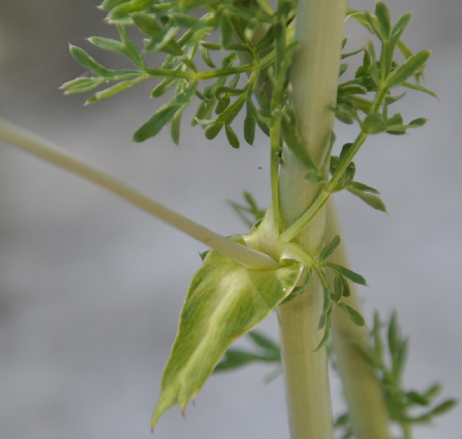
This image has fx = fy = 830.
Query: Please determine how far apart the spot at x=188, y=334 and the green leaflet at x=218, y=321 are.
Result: ~0.6 centimeters
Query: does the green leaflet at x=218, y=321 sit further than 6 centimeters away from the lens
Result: Yes.
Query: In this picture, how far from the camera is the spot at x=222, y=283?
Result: Around 14.5 centimeters.
